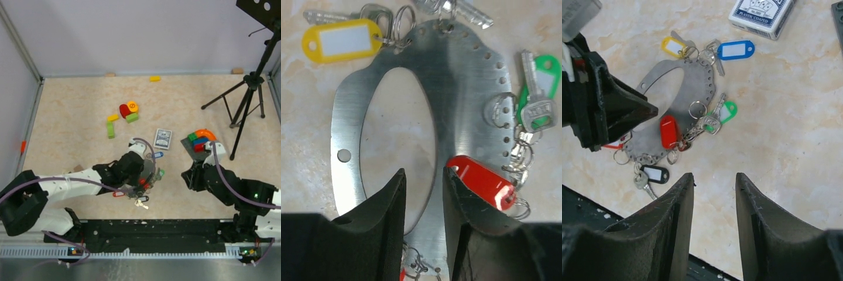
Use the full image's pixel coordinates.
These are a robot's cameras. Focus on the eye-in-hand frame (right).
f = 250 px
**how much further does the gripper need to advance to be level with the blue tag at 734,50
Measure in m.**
Roughly 0.216 m.

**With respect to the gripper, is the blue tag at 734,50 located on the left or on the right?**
Right.

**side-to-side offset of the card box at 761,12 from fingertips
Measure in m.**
0.052 m right.

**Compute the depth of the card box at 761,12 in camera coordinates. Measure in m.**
Roughly 0.296 m.

